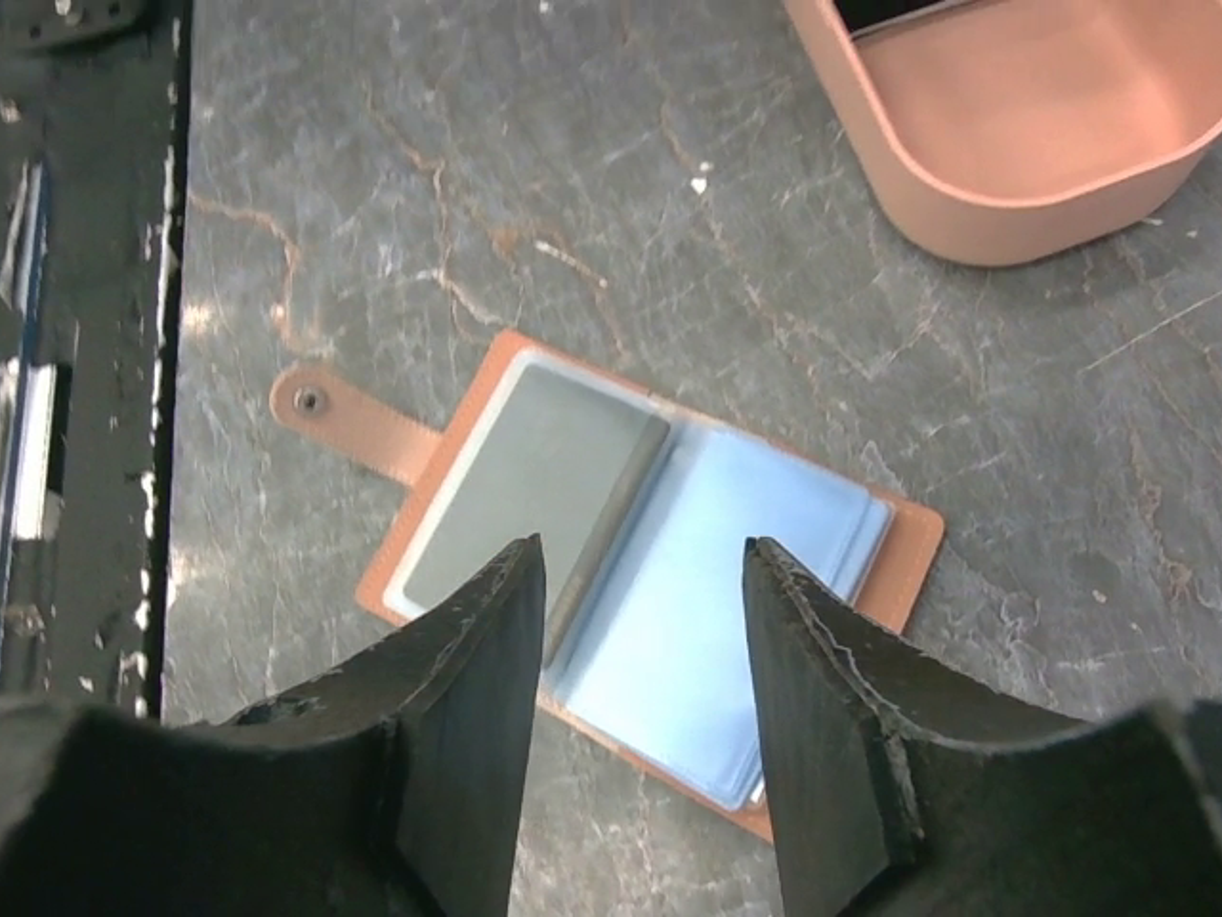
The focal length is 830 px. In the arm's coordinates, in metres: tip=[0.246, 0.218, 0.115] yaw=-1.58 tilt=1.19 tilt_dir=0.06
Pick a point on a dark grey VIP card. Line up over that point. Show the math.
Dark grey VIP card: at (573, 447)
Spot straight below the gripper: (698, 614)
Gap right in the picture ≈ -0.038 m
Gap up in the picture ≈ 0.054 m
Picture right, in the arm's axes = (cos(yaw), sin(yaw)) = (cos(-1.58), sin(-1.58)) = (-0.009, -1.000)
Picture up, in the arm's axes = (-sin(yaw), cos(yaw)) = (1.000, -0.009)
Move = gap right * picture right + gap up * picture up = -0.038 * (-0.009, -1.000) + 0.054 * (1.000, -0.009) = (0.054, 0.038) m
New position = tip + move = (0.246, 0.218) + (0.054, 0.038) = (0.300, 0.256) m
Length of the move = sqrt(0.054^2 + 0.038^2) = 0.066 m
Already lined up (within 0.02 m)? 0.066 >= 0.02, so no
